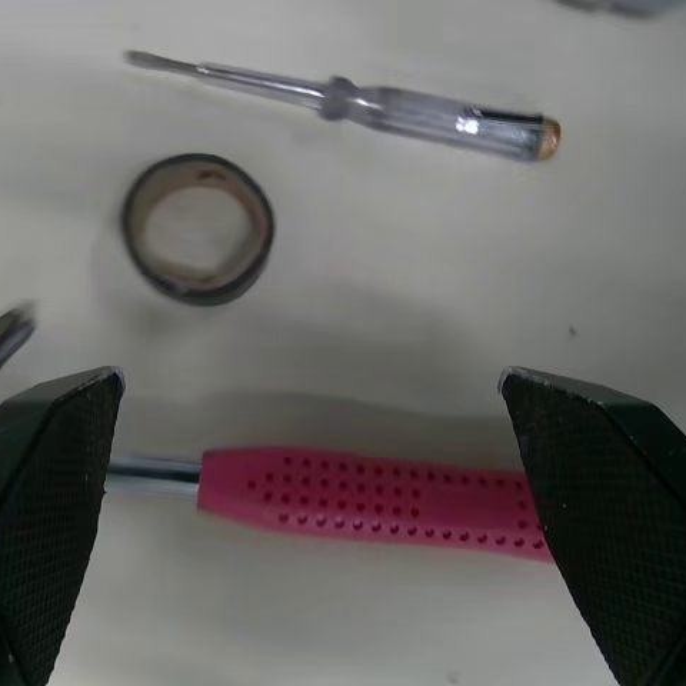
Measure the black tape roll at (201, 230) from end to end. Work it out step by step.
Real size ≈ 4.2 cm
Edge pixels: (127, 193), (264, 262)
Apparent size = √((264 − 127)² + (262 − 193)²) = 153 px
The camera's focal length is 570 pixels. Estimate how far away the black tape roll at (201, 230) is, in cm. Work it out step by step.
Distance from the camera = focal length × real size ÷ apparent size = 570 × 4.2 ÷ 153 = 15.6 cm
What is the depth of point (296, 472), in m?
0.133
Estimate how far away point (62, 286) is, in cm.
15.2
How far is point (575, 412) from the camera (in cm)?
8.0
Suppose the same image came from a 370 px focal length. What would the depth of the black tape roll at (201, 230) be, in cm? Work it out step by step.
Distance from the camera = focal length × real size ÷ apparent size = 370 × 4.2 ÷ 153 = 10.2 cm
